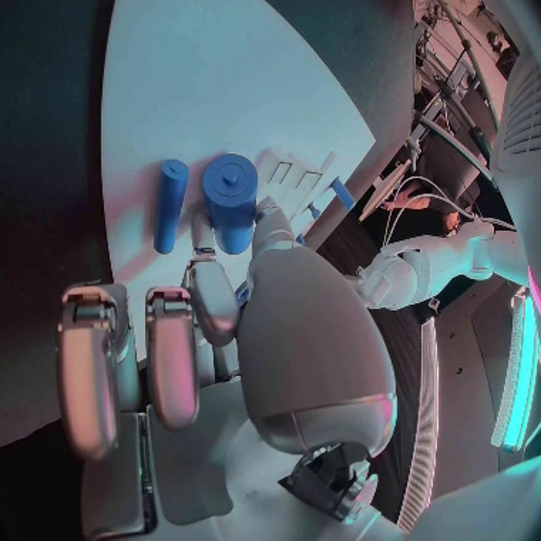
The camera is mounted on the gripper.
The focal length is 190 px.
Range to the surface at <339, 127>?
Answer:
17.9 centimeters
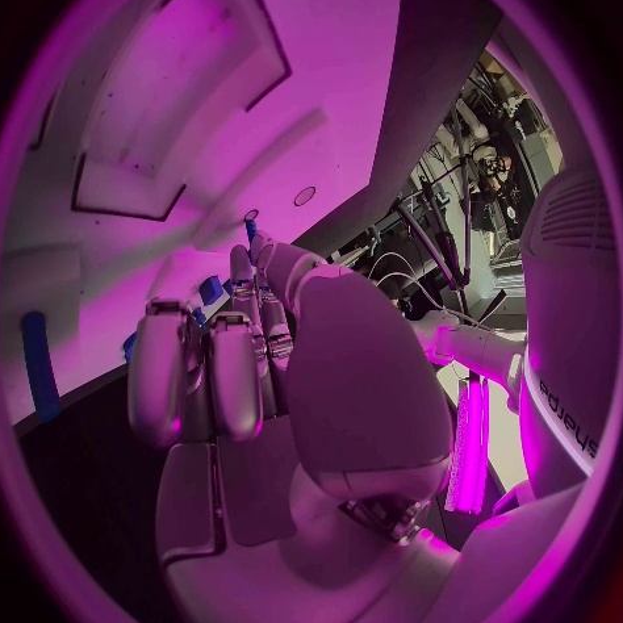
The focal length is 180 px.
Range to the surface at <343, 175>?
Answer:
15.2 centimeters
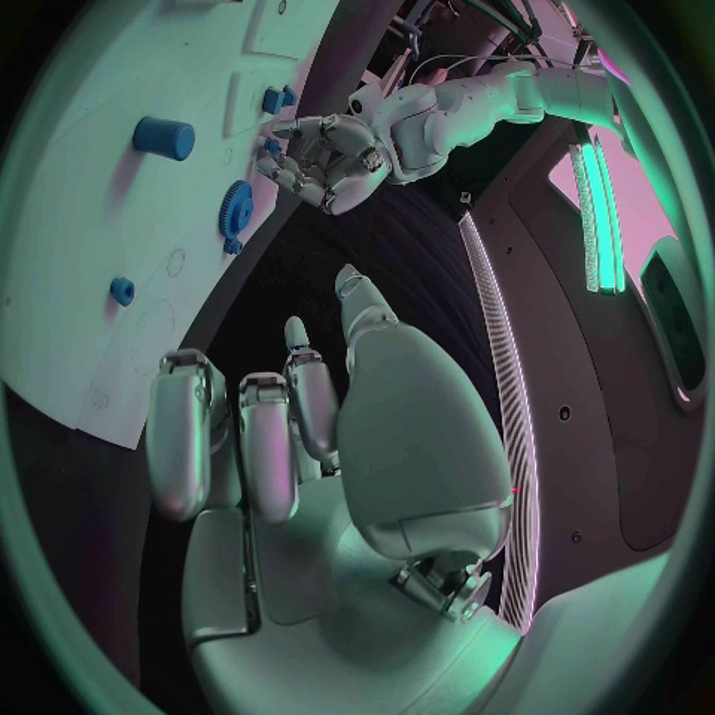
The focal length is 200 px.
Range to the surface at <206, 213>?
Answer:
15.3 centimeters
